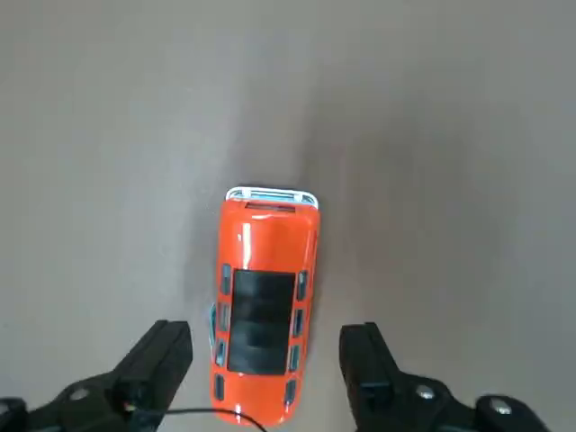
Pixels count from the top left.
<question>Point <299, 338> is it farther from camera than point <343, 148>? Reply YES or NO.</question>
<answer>NO</answer>
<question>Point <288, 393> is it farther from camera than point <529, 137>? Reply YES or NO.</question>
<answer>NO</answer>
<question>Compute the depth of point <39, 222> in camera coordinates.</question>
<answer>That's 195 millimeters.</answer>
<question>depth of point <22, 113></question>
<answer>Maybe 186 millimeters.</answer>
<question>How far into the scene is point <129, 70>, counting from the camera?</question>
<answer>184 millimeters, roughly.</answer>
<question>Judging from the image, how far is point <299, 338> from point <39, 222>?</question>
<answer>Close to 159 millimeters.</answer>
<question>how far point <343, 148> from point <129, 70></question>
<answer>They're about 122 millimeters apart.</answer>
